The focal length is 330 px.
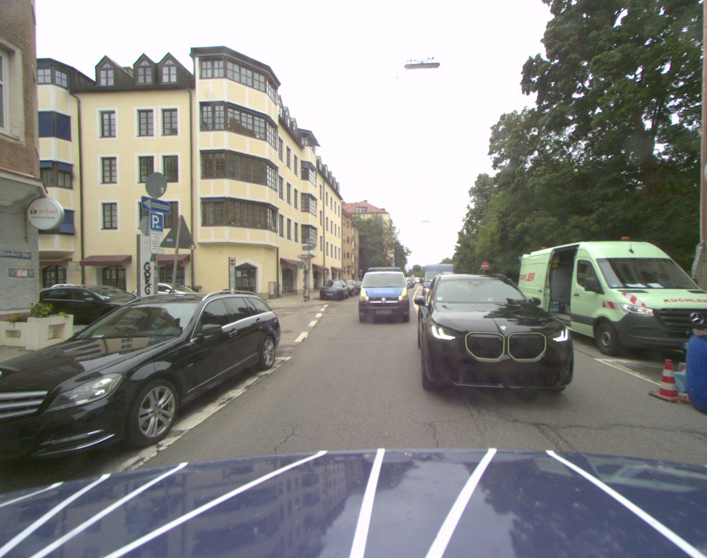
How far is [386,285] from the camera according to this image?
1245cm

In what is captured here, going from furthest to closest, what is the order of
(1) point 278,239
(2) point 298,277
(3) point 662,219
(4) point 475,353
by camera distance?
(2) point 298,277, (1) point 278,239, (3) point 662,219, (4) point 475,353

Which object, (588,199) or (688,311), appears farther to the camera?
(588,199)

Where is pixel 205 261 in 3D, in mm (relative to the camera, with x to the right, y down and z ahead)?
(-9895, -1190, 23443)

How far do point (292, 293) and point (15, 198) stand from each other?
2344 centimetres

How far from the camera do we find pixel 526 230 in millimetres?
21994

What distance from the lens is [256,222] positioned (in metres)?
24.0

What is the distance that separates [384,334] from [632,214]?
18.3m

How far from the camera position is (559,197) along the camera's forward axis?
24.7 metres

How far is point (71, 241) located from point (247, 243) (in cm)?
1227

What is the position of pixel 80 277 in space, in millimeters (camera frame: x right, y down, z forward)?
(-18930, -53, 24912)

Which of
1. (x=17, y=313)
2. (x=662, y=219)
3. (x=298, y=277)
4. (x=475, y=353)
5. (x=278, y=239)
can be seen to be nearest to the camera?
(x=475, y=353)

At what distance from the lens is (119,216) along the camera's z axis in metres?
24.4

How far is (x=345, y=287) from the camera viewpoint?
27808 millimetres

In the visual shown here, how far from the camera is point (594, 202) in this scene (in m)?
20.4

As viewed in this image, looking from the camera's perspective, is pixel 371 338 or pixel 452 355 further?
pixel 371 338

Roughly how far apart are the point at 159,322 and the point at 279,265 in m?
22.8

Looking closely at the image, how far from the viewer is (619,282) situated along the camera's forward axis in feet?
25.1

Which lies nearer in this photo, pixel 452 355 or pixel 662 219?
pixel 452 355

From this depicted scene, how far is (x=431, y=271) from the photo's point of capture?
63.9 feet

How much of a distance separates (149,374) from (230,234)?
2072cm

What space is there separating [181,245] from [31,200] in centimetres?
484

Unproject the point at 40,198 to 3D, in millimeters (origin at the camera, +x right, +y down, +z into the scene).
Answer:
(-7902, -2040, 9182)
